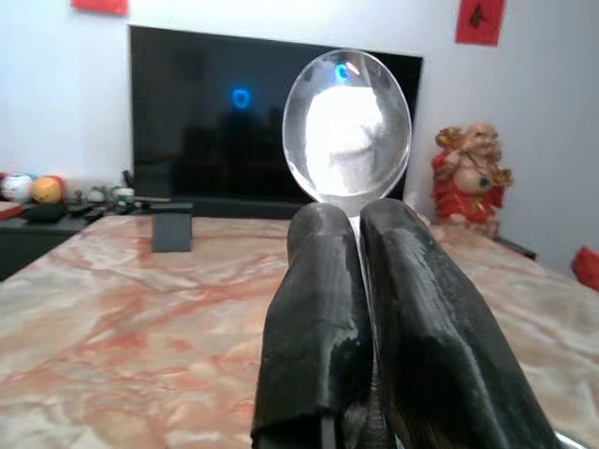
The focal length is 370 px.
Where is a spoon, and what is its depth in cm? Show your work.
Location: (348, 127)
Endpoints: (296, 80), (398, 181)
Size in pixels = √((398 − 296)² + (181 − 80)²) = 144 px
Real size ≈ 4.7 cm
Depth = focal length × real size ÷ size in pixels = 370 × 4.7 ÷ 144 = 12.1 cm
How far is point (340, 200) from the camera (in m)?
0.119
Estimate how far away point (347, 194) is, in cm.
11.8
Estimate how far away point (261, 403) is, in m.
0.060
